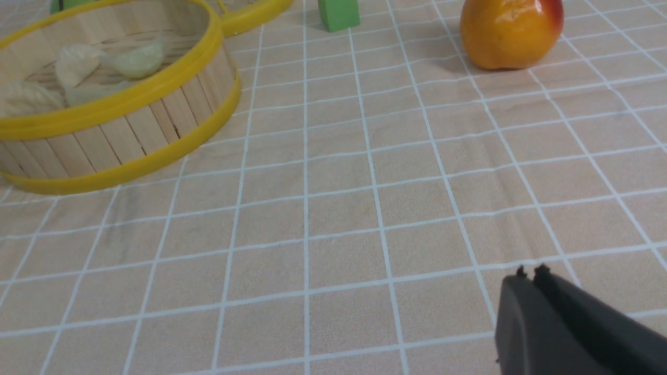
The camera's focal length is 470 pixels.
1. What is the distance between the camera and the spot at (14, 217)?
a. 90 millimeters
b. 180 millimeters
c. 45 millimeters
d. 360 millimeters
d
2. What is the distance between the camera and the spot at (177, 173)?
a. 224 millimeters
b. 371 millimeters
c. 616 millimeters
b
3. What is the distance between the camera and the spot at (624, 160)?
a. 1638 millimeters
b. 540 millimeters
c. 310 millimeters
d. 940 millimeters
c
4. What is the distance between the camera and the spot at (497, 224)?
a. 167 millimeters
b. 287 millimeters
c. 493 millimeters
b
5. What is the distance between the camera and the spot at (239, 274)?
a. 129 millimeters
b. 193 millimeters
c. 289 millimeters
c
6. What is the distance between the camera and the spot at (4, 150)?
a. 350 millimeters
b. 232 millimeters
a
